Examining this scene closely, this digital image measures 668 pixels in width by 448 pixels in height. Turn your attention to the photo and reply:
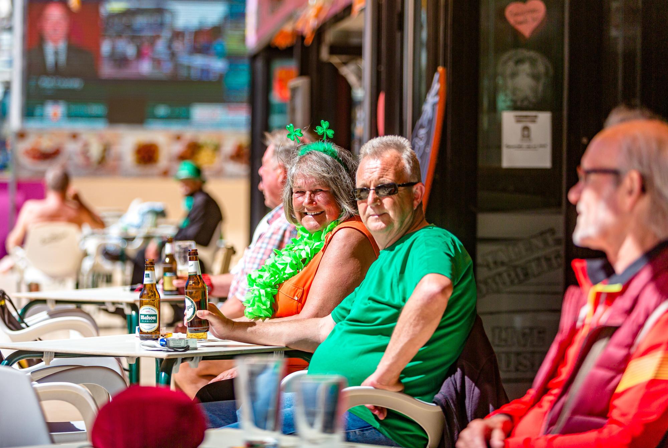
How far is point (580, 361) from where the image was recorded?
9.18 feet

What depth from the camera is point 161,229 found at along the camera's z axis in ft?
57.6

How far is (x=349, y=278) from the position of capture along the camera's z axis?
495 centimetres

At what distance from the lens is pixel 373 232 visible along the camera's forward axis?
14.8 feet

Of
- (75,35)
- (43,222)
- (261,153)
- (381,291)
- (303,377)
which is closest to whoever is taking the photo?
(303,377)

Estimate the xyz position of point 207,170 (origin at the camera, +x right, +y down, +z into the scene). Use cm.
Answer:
(-244, -103, 2961)

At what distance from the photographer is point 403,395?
3879mm

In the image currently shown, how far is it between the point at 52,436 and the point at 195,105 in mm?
25346

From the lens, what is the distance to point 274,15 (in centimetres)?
1566

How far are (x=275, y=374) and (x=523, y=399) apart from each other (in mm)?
951

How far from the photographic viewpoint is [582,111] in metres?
6.66

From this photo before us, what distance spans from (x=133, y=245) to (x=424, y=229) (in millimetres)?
12497

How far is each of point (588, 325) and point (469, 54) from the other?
13.4 ft

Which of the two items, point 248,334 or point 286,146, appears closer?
point 248,334

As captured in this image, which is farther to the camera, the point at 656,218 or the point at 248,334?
the point at 248,334

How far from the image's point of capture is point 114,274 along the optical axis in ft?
74.3

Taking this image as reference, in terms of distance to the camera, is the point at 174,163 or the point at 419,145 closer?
the point at 419,145

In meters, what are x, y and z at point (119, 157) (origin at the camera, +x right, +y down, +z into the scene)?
(-4.07, -1.26, 29.02)

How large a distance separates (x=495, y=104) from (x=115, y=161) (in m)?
22.7

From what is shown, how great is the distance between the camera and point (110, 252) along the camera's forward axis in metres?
17.4

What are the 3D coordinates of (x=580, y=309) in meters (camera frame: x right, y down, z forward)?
(0.47, 0.16, 2.91)

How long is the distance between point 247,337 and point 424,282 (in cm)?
112

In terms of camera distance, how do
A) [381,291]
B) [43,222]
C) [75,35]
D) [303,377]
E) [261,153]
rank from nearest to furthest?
[303,377] → [381,291] → [43,222] → [261,153] → [75,35]
